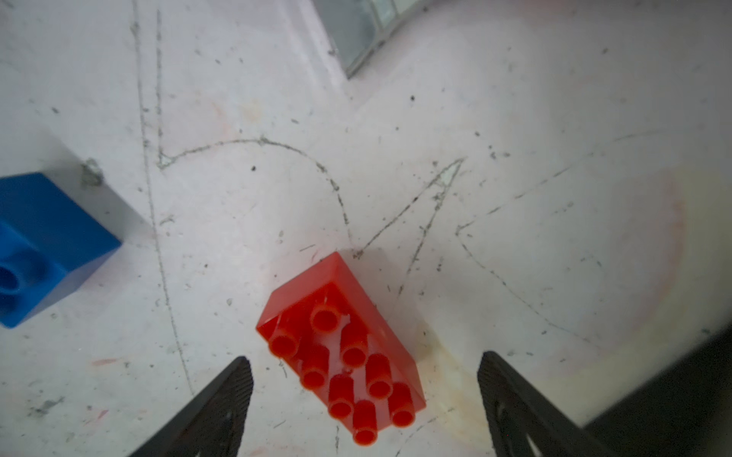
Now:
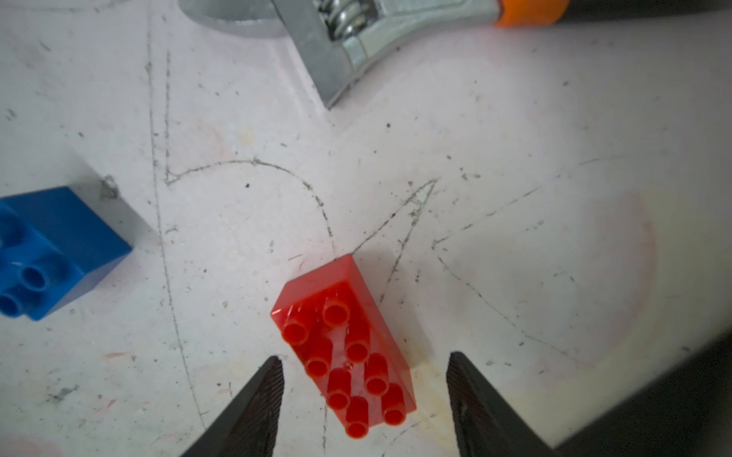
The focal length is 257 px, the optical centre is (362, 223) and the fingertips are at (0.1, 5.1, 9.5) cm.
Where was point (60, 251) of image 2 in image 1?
[35, 248]
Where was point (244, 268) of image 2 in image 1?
[251, 262]
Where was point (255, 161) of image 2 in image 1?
[262, 140]
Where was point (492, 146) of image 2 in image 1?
[523, 121]
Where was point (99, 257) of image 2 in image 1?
[82, 253]
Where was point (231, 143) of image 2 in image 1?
[235, 119]
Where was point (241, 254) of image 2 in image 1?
[247, 246]
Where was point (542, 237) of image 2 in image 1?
[570, 220]
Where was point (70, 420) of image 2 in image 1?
[56, 435]
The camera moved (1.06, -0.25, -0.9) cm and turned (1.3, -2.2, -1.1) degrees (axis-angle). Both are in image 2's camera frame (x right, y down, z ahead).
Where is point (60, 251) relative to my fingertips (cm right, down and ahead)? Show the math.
Same point in image 1: (35, 248)
Lens distortion: small
With the camera's turn undone = (35, 248) rotated by (-1.3, 2.2, 1.1) degrees = (59, 247)
Shift in y = 247 - 251 = -4 px, too small to triangulate
Depth by eye ≈ 8.3 cm
Right of the camera = (x - centre x) * depth / focal length = (60 - 362) * 8.3 / 257 = -9.8 cm
Down from the camera = (y - centre y) * depth / focal length = (251 - 223) * 8.3 / 257 = 0.9 cm
From the fingertips = (right, down, depth) - fingertips = (-9.8, 0.9, 8.3) - (0.1, 5.1, 9.5) = (-9.9, -4.2, -1.2) cm
Between the fingers? no
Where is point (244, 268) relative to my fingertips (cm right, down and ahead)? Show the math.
Same point in image 1: (251, 262)
Lens distortion: small
With the camera's turn undone = (251, 262) rotated by (-1.3, 2.2, 1.1) degrees = (261, 265)
Shift in x = 261 - 244 = 17 px
Pixels from centre = 261 - 362 = -101 px
Depth = (focal length * move right - pixels from centre * move ahead) / shift = (257 * 1.06 - (-101) * (-0.9)) / 17 = (272.42 - 90.9) / 17 = 181.52 / 17 = 10.7 cm
Right of the camera ≈ -4.9 cm
Down from the camera ≈ 1.7 cm
From the fingertips = (right, down, depth) - fingertips = (-4.9, 1.7, 10.7) - (0.1, 5.1, 9.5) = (-5.0, -3.4, 1.2) cm
Between the fingers? no
